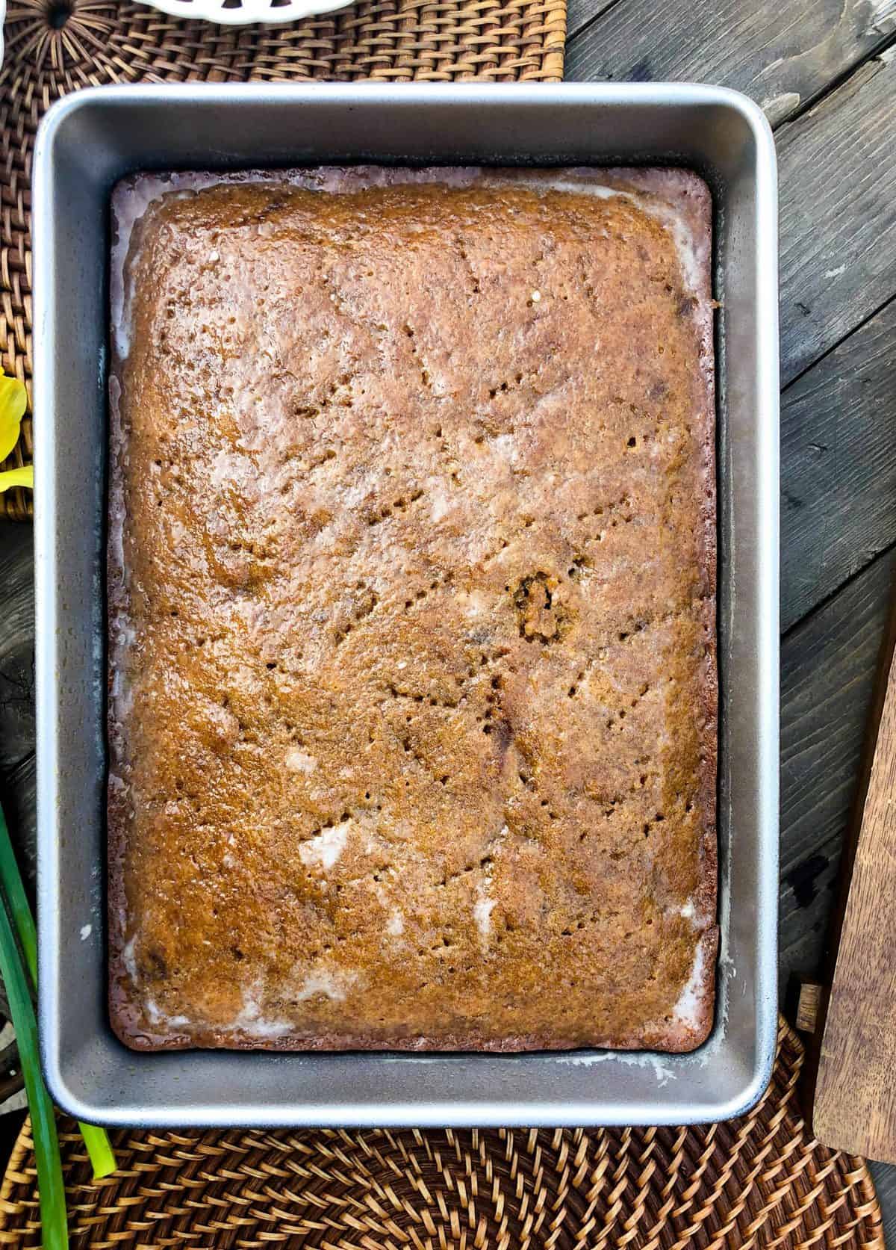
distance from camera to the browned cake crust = 50.5 centimetres.
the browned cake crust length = 30.0 centimetres.
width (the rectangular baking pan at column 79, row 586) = 25.1 centimetres.
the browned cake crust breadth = 20.7 centimetres.
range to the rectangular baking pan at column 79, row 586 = 50.5 centimetres.
